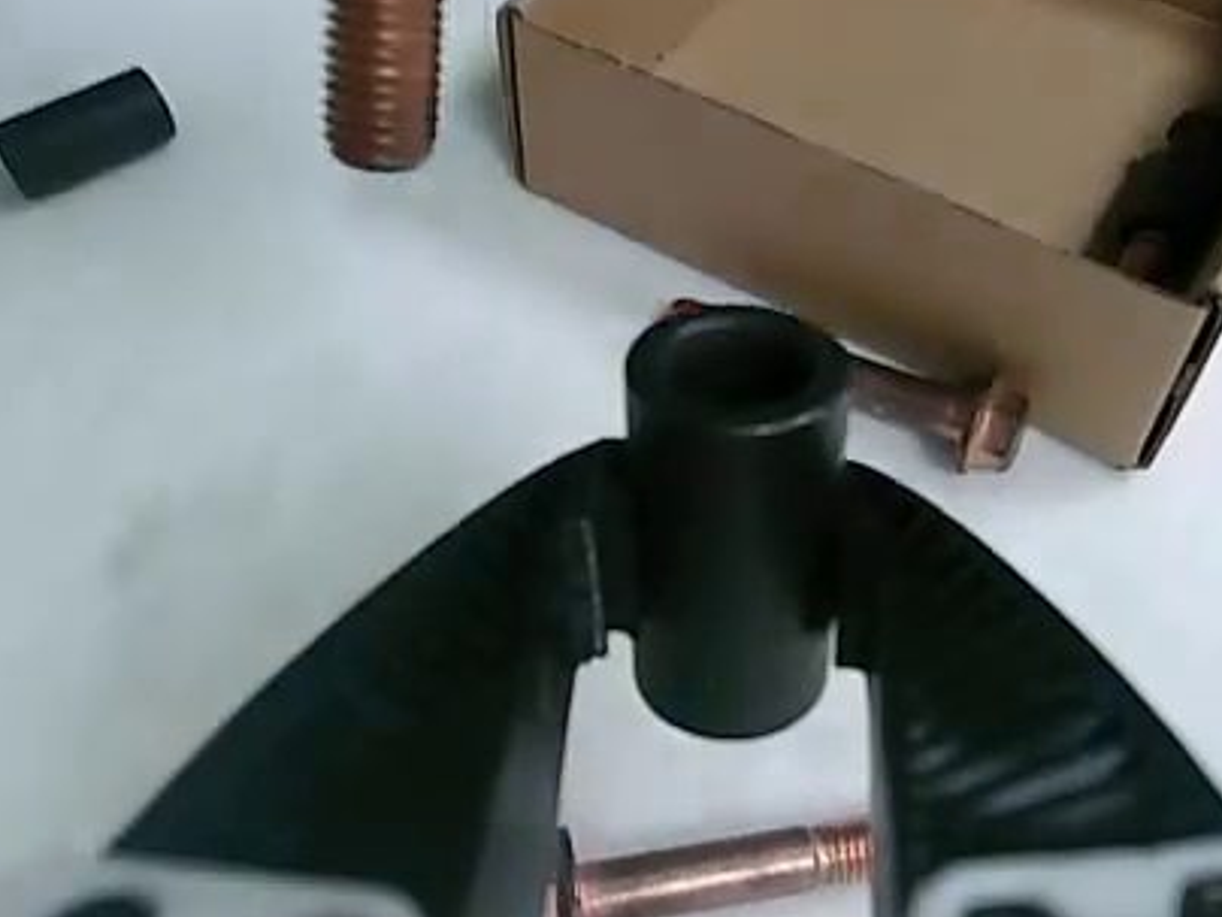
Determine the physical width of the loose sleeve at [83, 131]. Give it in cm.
~1.8 cm
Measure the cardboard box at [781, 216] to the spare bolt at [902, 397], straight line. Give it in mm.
~43 mm
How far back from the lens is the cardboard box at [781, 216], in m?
~0.271 m
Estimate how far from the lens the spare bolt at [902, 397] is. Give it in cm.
~26.8 cm
